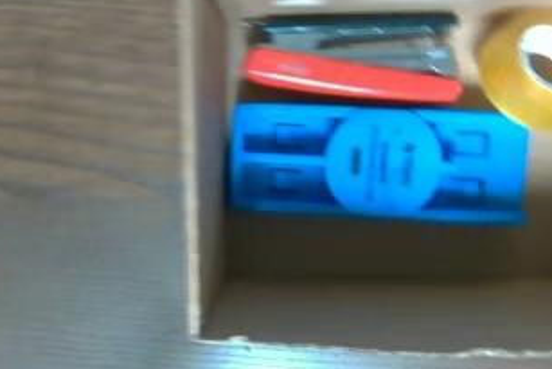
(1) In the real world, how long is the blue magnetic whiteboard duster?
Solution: Probably 142 millimetres.
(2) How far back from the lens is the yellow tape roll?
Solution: Estimated at 258 millimetres.
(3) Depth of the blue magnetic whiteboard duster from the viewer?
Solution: Maybe 273 millimetres.
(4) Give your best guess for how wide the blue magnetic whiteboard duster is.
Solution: Probably around 50 millimetres.
